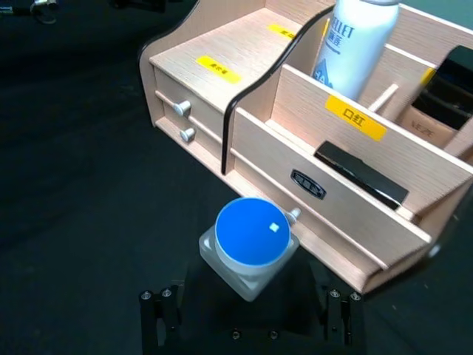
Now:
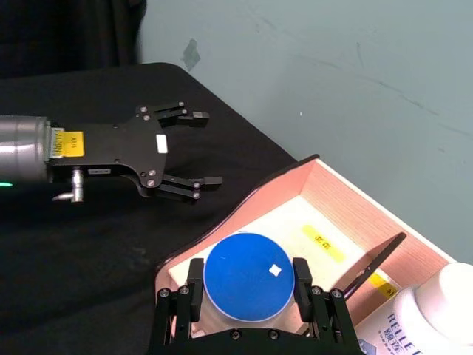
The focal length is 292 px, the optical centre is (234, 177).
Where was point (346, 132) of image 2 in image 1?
out of view
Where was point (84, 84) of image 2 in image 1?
out of view
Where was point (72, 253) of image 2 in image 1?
[68, 95]
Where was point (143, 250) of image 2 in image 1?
[131, 87]
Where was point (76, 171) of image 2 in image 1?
out of view
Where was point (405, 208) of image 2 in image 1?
hidden
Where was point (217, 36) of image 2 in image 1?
out of view
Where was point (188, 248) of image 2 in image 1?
[162, 37]
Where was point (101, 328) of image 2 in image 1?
[107, 137]
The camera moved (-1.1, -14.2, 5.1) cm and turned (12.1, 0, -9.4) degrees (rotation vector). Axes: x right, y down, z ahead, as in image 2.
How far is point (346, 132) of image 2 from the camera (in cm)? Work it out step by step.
In image 1: out of view, so can't triangulate
Depth by eye ≈ 44.2 cm
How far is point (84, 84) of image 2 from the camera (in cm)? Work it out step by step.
In image 1: out of view, so can't triangulate
Depth by eye ≈ 59.9 cm
